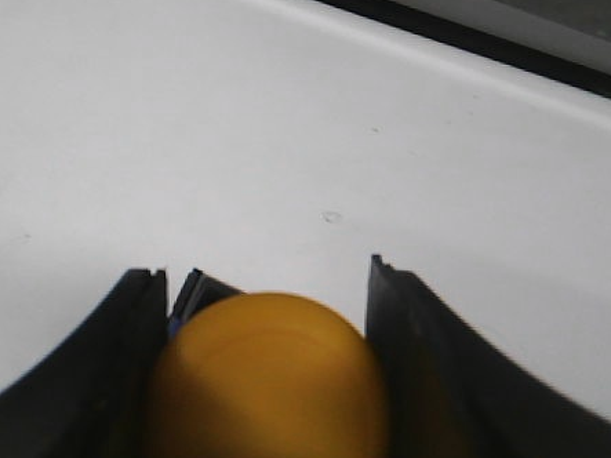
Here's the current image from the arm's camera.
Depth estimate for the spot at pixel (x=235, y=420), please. About 10.1 centimetres.
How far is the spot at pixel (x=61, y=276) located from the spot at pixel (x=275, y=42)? About 16.3 centimetres.
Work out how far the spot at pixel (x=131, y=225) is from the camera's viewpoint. About 32.6 centimetres.
